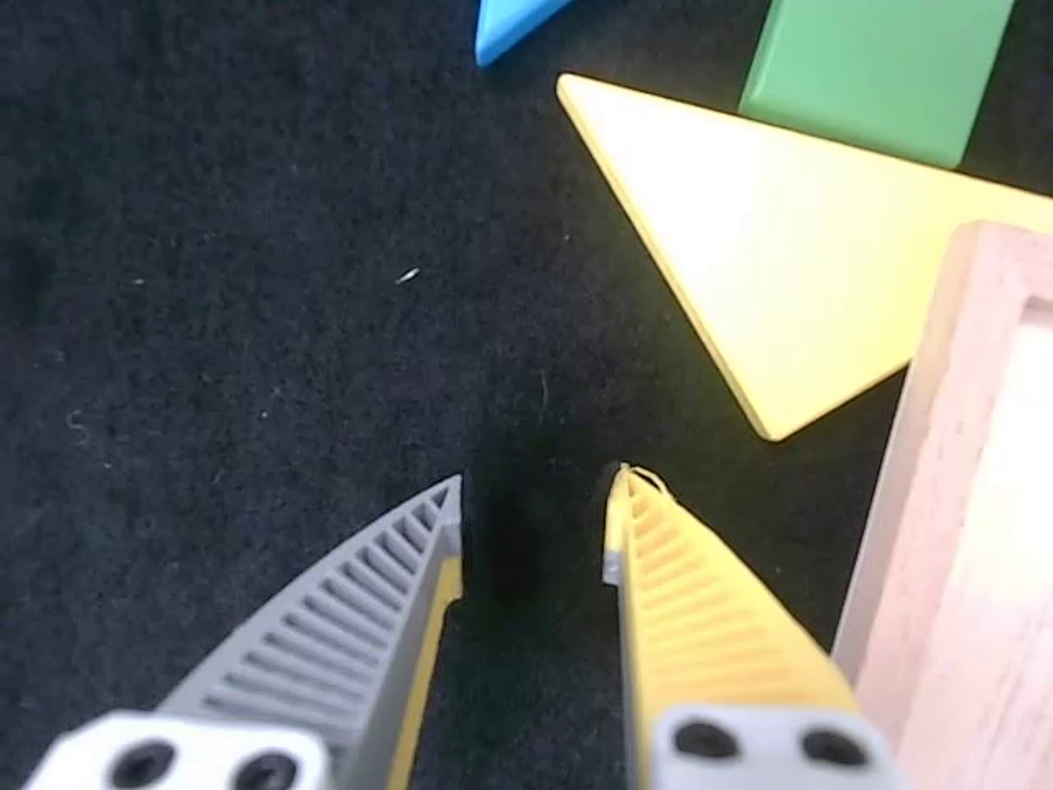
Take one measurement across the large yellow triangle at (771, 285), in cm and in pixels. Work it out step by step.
Physical size ≈ 4.3 cm
Opposite edges: (741, 404), (810, 136)
Size in the image = √((810 - 741)² + (404 - 136)²) = 277 px
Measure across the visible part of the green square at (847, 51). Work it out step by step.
Physical size ≈ 3.5 cm
Opposite edges: (763, 30), (984, 85)
Size in the image = √((984 - 763)² + (85 - 30)²) = 228 px
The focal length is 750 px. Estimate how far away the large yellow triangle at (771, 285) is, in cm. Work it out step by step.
Distance = focal length × physical size / size in the image = 750 × 4.3 / 277 = 11.6 cm
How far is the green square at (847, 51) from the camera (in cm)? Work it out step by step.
Distance = focal length × physical size / size in the image = 750 × 3.5 / 228 = 11.5 cm
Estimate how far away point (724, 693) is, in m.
0.08
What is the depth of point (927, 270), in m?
0.12
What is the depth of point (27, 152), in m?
0.13
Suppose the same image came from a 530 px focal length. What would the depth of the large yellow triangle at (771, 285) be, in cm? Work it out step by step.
Distance = focal length × physical size / size in the image = 530 × 4.3 / 277 = 8.2 cm
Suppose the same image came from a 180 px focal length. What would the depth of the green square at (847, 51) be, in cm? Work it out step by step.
Distance = focal length × physical size / size in the image = 180 × 3.5 / 228 = 2.8 cm
